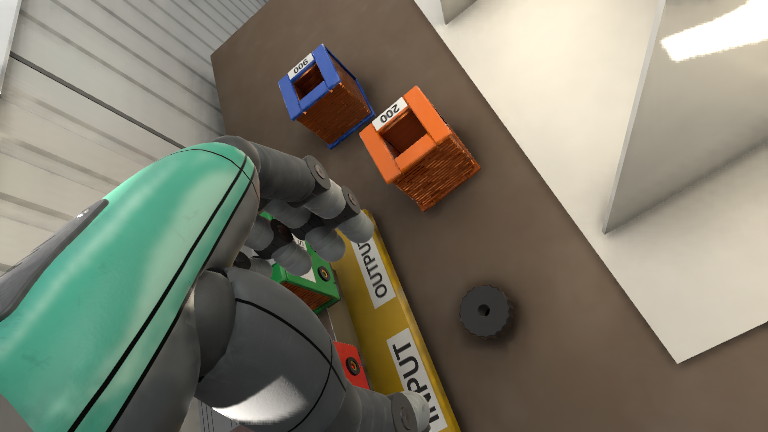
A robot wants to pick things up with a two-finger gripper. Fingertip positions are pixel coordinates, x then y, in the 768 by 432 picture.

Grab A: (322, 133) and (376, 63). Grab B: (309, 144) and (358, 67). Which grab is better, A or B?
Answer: B

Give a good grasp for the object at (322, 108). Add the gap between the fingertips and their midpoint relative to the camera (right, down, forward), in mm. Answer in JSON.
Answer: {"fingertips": [[297, 123], [358, 71]], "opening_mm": 80, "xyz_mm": [-55, -114, 446]}

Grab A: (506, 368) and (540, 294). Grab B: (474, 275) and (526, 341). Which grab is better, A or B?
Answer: B

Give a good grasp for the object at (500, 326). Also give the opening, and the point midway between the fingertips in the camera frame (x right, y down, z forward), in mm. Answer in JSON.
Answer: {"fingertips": [[472, 351], [508, 276]], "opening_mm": 57, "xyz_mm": [73, 66, 314]}

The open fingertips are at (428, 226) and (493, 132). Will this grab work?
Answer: No

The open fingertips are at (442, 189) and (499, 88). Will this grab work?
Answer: No

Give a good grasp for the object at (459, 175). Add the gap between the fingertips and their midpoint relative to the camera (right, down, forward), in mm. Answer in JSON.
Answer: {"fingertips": [[381, 182], [461, 117]], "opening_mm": 80, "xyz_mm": [29, -51, 362]}

